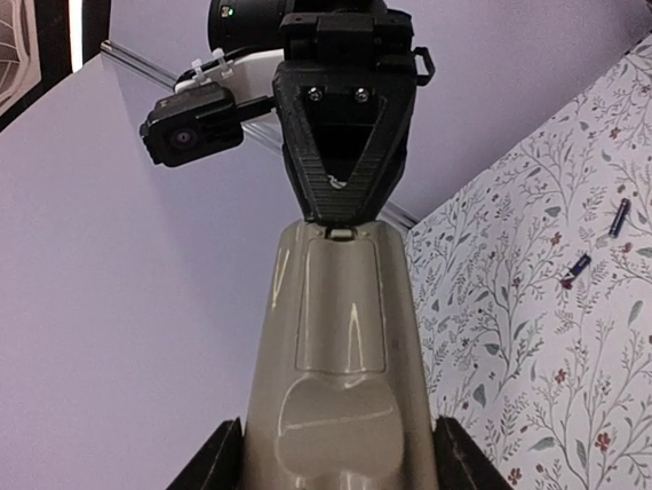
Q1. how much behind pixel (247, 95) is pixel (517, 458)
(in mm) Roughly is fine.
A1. 101 millimeters

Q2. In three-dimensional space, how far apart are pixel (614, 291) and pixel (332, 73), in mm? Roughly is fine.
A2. 326 millimeters

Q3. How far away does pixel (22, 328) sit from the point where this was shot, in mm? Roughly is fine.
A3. 533 millimeters

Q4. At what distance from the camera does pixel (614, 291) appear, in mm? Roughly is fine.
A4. 299 millimeters

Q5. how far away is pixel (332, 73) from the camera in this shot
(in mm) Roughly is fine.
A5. 167 millimeters

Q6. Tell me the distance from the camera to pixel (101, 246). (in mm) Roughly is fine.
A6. 655 millimeters

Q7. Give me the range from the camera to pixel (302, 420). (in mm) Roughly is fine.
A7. 84 millimeters

